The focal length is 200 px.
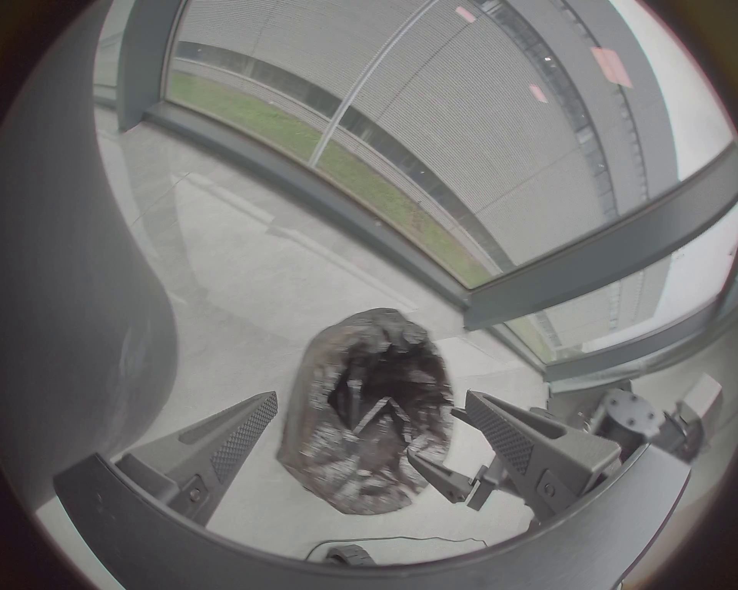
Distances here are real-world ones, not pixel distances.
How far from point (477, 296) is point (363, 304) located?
47.8 cm

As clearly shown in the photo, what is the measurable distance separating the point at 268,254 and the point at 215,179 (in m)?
0.244

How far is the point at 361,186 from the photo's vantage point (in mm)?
510

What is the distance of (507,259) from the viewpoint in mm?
617

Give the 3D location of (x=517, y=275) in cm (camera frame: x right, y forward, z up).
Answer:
(51.9, 59.8, 7.1)

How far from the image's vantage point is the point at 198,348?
27.8 centimetres

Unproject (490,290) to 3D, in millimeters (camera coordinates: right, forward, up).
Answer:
(449, 669, 18)

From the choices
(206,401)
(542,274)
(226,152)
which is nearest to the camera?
(206,401)

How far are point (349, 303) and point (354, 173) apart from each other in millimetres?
346

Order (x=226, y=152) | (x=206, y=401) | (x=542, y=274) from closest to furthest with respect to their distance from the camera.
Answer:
(x=206, y=401), (x=226, y=152), (x=542, y=274)

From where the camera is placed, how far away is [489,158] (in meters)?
0.373

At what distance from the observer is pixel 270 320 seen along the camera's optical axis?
1.213 ft

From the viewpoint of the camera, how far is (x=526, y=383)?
1.043 m

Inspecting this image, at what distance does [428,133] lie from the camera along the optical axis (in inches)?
14.41

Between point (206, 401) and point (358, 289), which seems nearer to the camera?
point (206, 401)

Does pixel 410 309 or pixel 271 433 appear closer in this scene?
pixel 271 433

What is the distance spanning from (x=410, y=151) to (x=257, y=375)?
590mm

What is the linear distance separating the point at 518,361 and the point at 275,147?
154.2 centimetres

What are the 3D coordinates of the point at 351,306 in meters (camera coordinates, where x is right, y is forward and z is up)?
(-0.044, 0.483, -0.026)

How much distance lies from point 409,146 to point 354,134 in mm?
134

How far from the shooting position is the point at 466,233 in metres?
0.574

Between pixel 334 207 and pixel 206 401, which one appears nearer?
pixel 206 401

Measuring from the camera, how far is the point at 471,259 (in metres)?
0.649
